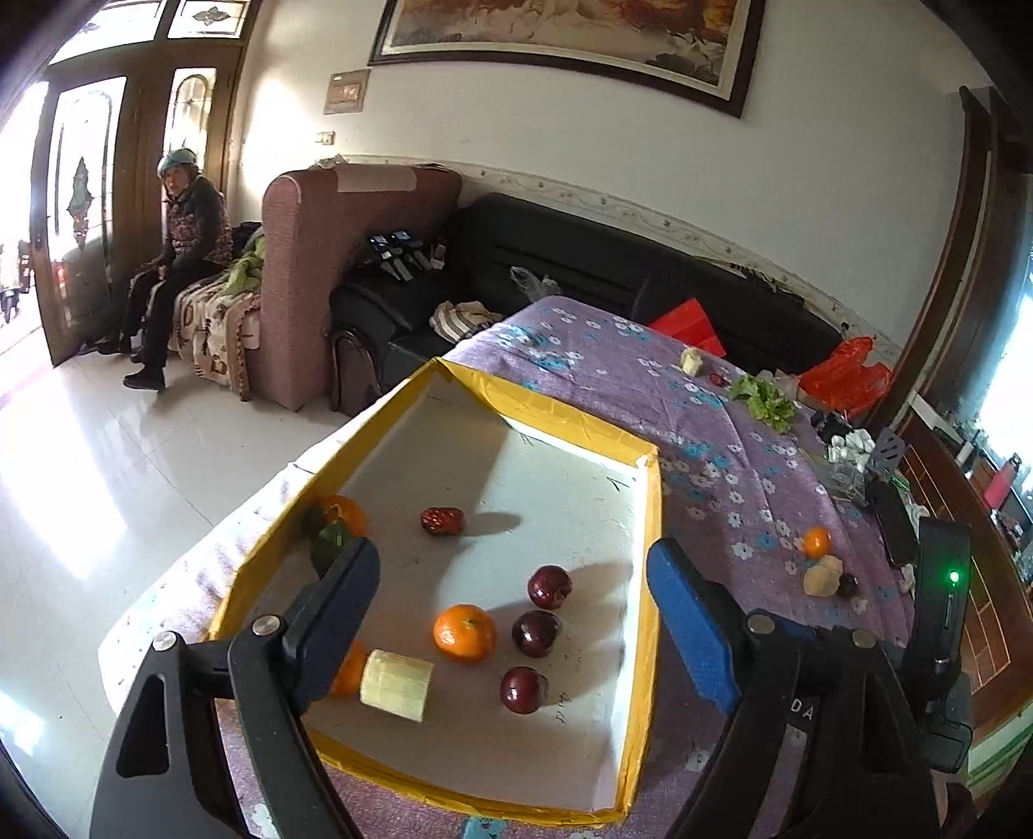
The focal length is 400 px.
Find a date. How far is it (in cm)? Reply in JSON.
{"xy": [443, 519], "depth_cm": 26.2}
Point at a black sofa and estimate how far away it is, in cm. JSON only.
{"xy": [580, 259], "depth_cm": 145.5}
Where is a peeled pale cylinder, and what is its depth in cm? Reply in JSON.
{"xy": [397, 684], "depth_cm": 15.3}
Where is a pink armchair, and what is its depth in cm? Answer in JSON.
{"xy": [336, 259], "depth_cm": 115.4}
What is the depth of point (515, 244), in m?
1.498
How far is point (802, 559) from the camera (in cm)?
33.4
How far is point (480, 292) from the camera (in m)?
1.474
